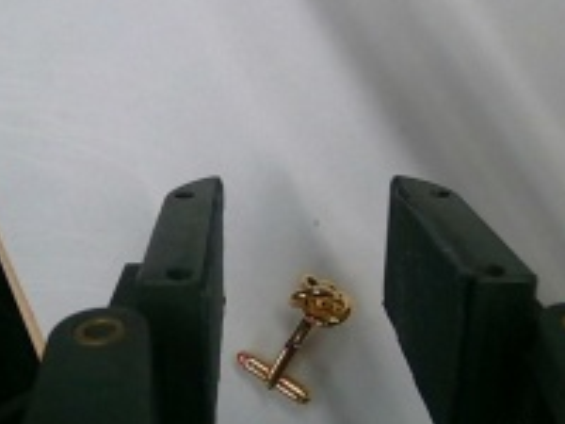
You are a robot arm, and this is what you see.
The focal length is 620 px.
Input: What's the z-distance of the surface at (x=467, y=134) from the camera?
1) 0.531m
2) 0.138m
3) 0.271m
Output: 2
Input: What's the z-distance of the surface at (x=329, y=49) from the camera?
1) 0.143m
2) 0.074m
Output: 1
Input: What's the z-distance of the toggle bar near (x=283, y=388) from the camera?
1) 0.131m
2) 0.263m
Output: 1
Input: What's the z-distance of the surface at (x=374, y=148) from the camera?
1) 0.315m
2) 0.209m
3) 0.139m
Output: 3
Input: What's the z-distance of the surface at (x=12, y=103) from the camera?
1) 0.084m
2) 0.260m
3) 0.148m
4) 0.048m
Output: 3
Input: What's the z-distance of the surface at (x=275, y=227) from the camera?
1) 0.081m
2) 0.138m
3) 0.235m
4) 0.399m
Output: 2
